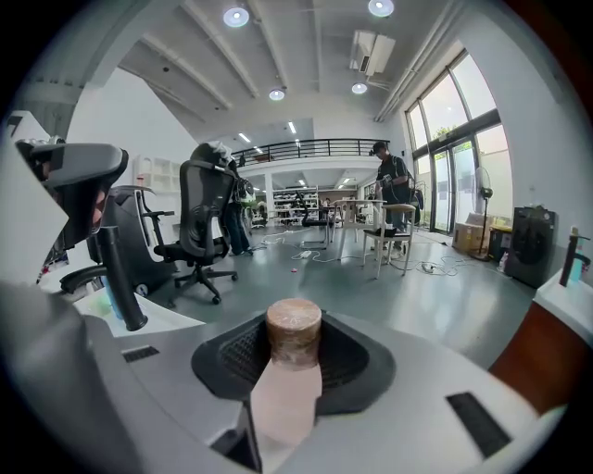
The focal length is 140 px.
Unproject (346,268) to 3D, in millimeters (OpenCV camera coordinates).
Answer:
(542, 328, 1484)

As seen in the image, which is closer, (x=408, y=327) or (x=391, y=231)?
(x=408, y=327)

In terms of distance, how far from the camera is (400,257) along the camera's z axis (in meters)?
1.692

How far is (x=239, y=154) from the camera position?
5698mm

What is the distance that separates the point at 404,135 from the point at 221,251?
664.0cm

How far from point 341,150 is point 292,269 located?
5.773 metres

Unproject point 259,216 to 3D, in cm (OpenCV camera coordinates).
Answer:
(-166.1, -103.6, 603.0)

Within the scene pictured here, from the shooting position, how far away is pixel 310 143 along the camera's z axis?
518.9 cm

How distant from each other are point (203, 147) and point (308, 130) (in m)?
6.360

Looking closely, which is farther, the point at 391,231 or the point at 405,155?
the point at 405,155

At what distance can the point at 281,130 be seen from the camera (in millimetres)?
5274

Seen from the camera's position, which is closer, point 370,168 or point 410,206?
point 410,206

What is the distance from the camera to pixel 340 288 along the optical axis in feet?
3.667

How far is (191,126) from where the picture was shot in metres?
4.699

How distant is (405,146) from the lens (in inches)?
150.69

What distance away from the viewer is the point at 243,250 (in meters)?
2.354

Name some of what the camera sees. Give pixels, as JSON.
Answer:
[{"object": "brownish cap", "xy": [294, 326]}, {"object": "bottle", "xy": [283, 398]}]

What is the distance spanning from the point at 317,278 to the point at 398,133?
6487mm
